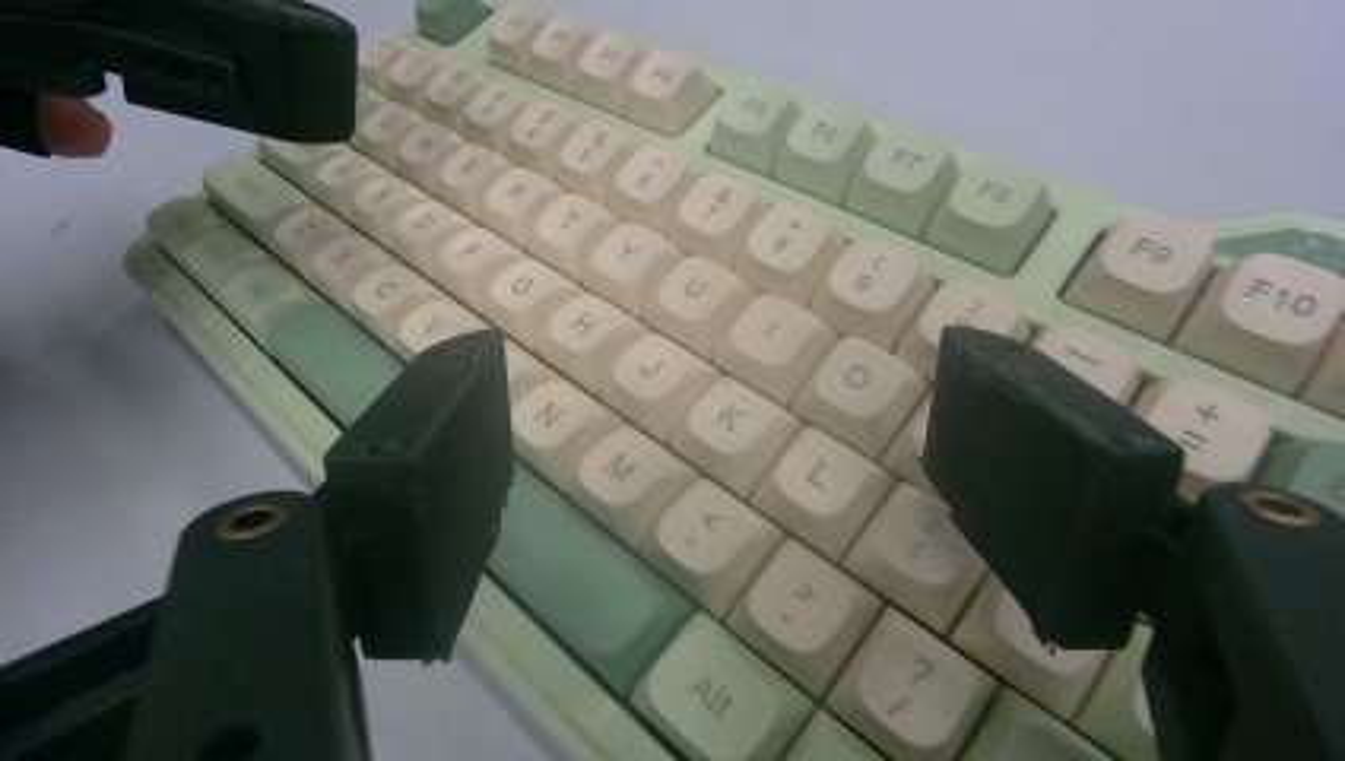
From this photo, how wide is the key at column 800, row 616? Answer: It measures about 0.017m.
checking depth order, the key at column 800, row 616 or the keyboard nearer the camera? Answer: It looks like the key is nearer.
